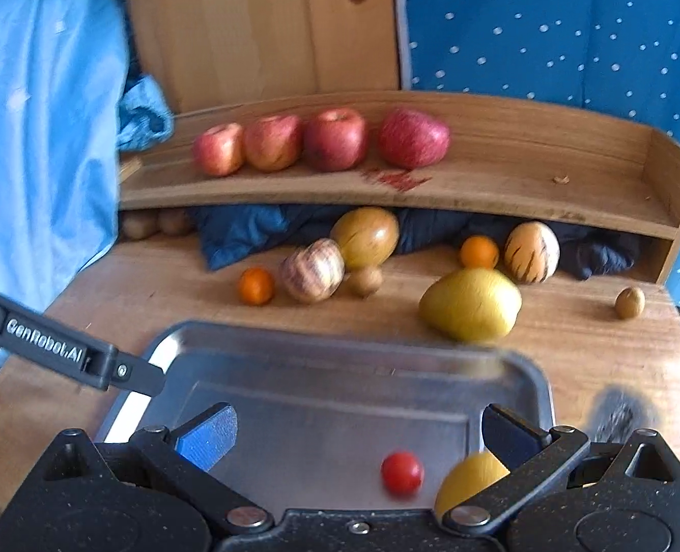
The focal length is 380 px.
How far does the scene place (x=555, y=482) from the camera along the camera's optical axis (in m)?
0.061

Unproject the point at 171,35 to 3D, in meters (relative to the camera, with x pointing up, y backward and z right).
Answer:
(0.321, -0.392, -0.222)

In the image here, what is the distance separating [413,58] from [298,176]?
17.5cm

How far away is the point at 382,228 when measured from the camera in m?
0.329

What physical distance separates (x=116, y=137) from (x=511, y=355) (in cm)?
49.3

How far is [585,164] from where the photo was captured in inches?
13.36

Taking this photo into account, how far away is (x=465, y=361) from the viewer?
0.244 meters

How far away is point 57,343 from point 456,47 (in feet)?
1.306

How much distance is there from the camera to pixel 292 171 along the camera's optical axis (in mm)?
387

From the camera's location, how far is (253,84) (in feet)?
1.374

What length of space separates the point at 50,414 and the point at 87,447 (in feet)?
0.923

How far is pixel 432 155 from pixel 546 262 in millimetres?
143

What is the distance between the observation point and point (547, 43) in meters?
0.284

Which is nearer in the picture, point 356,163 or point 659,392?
point 659,392

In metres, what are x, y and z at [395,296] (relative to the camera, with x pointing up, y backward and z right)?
(-0.017, -0.319, 0.047)

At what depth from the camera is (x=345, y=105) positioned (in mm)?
386

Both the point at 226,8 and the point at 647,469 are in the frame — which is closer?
the point at 647,469

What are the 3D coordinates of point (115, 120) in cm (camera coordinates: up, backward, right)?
(20.5, -39.5, -28.6)

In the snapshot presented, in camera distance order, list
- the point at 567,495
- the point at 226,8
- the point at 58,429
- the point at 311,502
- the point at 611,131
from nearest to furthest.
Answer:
the point at 567,495 → the point at 311,502 → the point at 58,429 → the point at 611,131 → the point at 226,8

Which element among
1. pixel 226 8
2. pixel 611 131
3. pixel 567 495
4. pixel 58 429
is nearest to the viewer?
pixel 567 495

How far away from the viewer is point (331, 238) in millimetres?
340

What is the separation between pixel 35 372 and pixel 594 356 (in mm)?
515

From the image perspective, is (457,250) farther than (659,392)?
Yes
